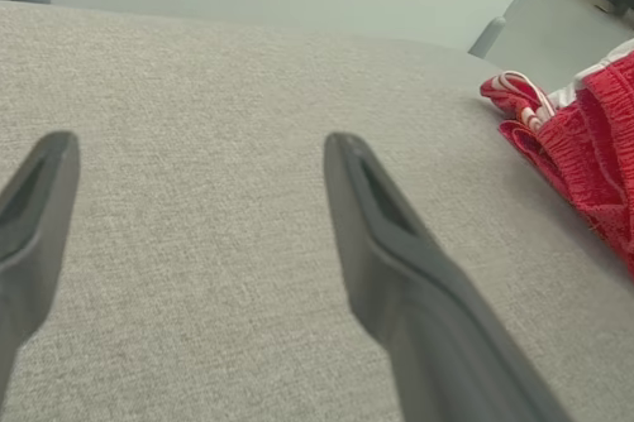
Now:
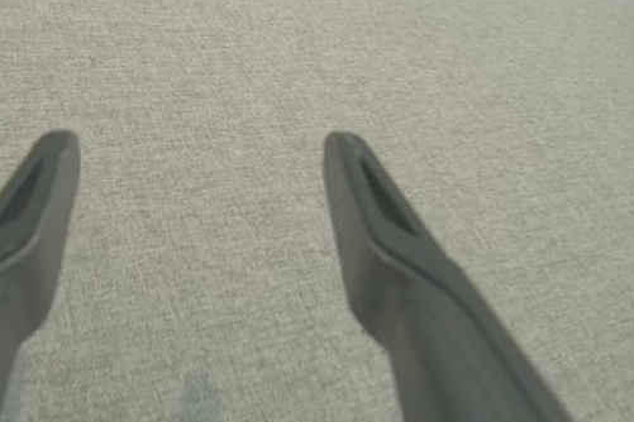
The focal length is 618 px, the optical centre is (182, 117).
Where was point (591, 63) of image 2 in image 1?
[393, 133]
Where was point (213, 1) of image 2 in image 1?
[35, 81]
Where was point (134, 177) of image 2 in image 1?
out of view
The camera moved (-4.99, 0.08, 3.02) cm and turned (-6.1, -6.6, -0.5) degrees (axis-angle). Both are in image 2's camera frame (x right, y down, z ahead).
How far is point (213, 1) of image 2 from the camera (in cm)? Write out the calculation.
In image 1: (35, 81)
Lens distortion: small
Corrected for the turn = (35, 81) rotated by (6.1, 6.6, 0.5) degrees = (108, 15)
Disparity in x = 108 - 213 = -105 px
Pixels from centre = 108 - 182 = -74 px
Depth = (focal length * move right - pixels from centre * move ahead) / disparity = (618 * (-4.99) - (-74) * 3.02) / (-105) = (-3083.82 - (-223.48)) / (-105) = -2860.34 / (-105) = 27.2 cm
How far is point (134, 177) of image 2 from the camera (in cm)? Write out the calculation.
In image 1: out of view, so can't triangulate
Estimated depth ~ 18.5 cm
